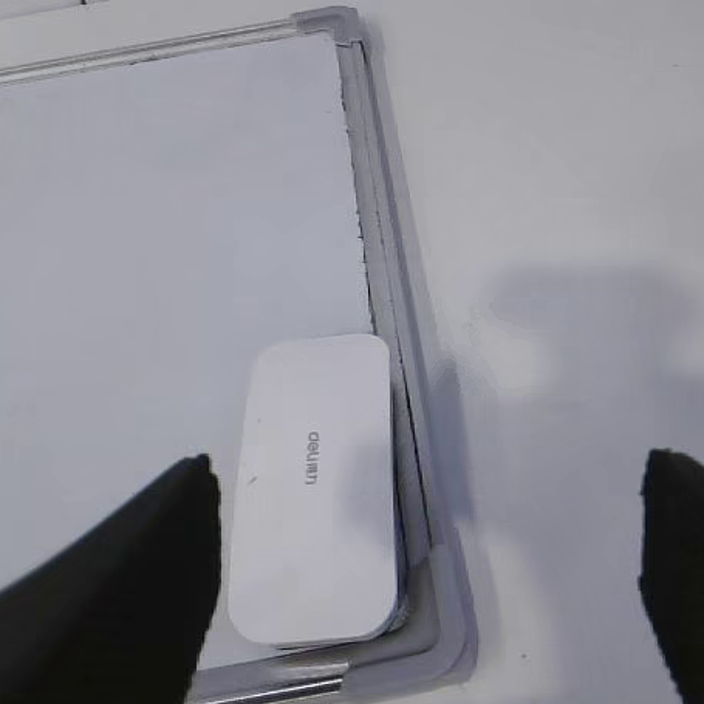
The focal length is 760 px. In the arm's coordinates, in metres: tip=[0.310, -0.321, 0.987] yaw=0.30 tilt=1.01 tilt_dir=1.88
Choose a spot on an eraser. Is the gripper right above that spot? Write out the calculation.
Eraser: at (319, 488)
Spot straight below the gripper: (428, 686)
Gap right in the image ≈ -0.041 m
Gap up in the image ≈ 0.068 m
Image right, in the arm's axes = (cos(yaw), sin(yaw)) = (cos(0.30), sin(0.30)) = (0.955, 0.296)
Image up, in the arm's axes = (-sin(yaw), cos(yaw)) = (-0.296, 0.955)
Move = gap right * image right + gap up * image up = -0.041 * (0.955, 0.296) + 0.068 * (-0.296, 0.955) = (-0.059, 0.053) m
Target = tip + move = (0.310, -0.321) + (-0.059, 0.053) = (0.251, -0.268) m
Length of the move = sqrt((-0.059)^2 + 0.053^2) = 0.079 m
Lined up (within 0.02 m)? 0.079 >= 0.02, so no
